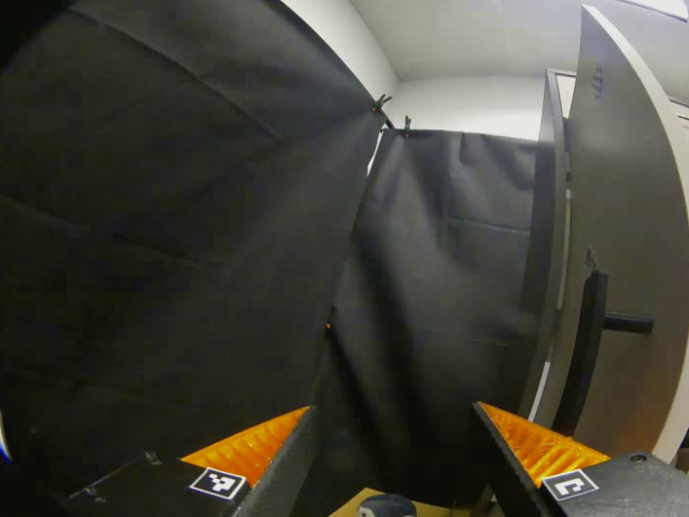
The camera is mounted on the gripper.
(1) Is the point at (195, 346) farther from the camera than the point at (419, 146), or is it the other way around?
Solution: The point at (419, 146)
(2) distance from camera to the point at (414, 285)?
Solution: 36.6 in
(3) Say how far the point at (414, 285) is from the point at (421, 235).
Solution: 7.3 in
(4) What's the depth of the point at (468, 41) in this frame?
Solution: 60.2 in
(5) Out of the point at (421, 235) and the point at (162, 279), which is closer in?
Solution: The point at (162, 279)
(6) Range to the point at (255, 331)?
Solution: 28.4 in
